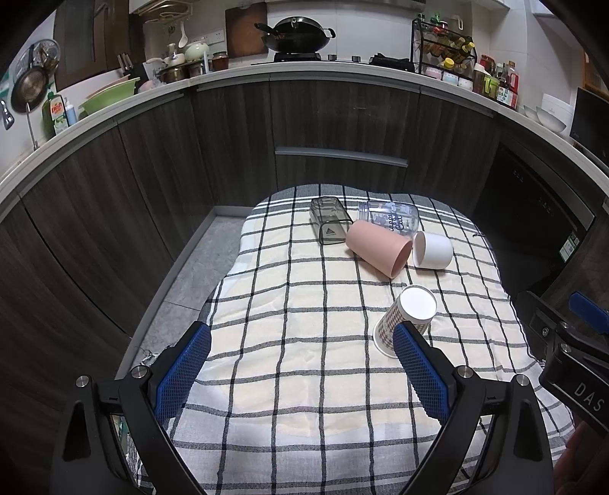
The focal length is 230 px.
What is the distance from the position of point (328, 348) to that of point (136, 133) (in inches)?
34.30

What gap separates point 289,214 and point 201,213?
802mm

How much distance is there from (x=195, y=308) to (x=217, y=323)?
667 mm

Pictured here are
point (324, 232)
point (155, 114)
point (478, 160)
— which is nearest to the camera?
point (324, 232)

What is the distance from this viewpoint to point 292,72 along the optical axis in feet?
2.284

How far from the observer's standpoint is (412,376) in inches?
3.27

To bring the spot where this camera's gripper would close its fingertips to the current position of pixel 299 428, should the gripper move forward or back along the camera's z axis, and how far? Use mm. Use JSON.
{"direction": "forward", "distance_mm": 99}

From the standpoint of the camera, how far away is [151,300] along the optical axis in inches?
31.97

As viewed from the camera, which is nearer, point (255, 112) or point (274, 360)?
point (274, 360)

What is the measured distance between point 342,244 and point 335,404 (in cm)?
29.6

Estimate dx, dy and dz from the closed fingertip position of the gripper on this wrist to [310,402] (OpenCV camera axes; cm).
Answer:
(1.1, 14.6, 12.4)

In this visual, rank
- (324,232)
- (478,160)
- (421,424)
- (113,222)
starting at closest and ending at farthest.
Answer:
(421,424) < (324,232) < (113,222) < (478,160)

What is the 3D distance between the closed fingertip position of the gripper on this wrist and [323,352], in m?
0.202

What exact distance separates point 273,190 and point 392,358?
1.008 meters

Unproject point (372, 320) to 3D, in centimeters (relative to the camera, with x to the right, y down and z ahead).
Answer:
(10.8, 9.6, 33.8)

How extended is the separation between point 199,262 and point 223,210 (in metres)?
0.358

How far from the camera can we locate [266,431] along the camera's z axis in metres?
0.224

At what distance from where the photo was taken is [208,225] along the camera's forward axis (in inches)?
48.35

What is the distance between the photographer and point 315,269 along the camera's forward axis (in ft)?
1.350

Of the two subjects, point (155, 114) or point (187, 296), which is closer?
point (155, 114)

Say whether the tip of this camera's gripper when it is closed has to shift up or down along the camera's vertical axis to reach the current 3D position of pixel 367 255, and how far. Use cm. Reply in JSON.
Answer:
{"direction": "up", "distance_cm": 4.0}

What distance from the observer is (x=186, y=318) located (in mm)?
875

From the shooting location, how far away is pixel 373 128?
0.822m

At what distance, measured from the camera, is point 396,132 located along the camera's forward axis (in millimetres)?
809

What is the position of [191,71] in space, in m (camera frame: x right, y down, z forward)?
(-0.686, -1.158, 0.984)

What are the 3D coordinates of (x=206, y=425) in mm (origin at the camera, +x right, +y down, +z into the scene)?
(-118, 206, 216)
